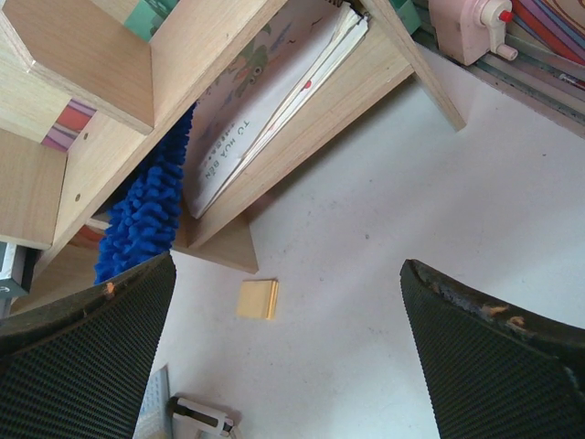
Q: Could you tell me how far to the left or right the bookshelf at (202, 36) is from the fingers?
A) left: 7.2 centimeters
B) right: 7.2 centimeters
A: A)
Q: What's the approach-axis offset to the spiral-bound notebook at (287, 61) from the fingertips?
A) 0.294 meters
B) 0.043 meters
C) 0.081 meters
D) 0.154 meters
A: A)
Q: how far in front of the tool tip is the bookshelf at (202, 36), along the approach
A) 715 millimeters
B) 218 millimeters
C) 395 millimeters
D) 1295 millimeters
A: B)
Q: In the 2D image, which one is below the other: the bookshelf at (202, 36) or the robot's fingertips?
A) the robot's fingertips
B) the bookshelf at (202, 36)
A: A)
